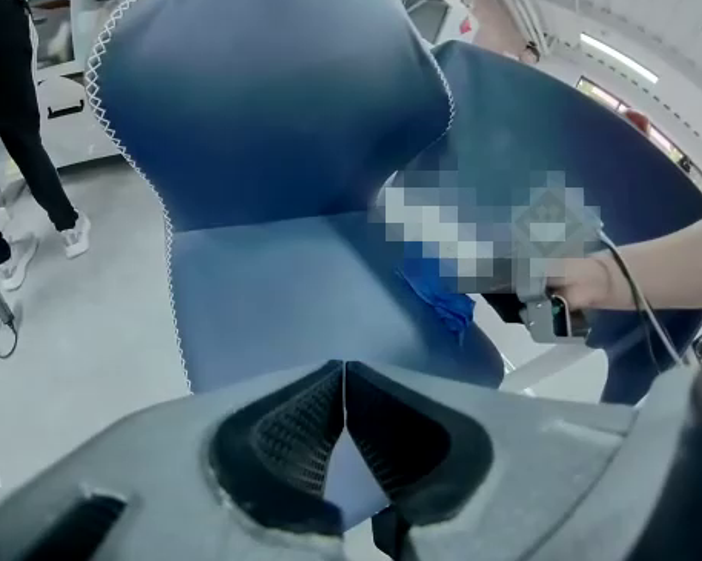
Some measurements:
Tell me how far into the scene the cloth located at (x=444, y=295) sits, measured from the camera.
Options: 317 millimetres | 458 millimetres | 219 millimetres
317 millimetres
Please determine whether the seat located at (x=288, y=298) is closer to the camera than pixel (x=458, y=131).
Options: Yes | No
Yes
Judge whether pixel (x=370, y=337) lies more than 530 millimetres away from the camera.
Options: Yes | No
No
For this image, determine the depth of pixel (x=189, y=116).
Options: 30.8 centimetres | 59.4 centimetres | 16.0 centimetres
16.0 centimetres
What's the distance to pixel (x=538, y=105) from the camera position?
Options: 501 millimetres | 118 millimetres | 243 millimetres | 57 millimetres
243 millimetres
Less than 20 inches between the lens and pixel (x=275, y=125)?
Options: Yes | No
Yes
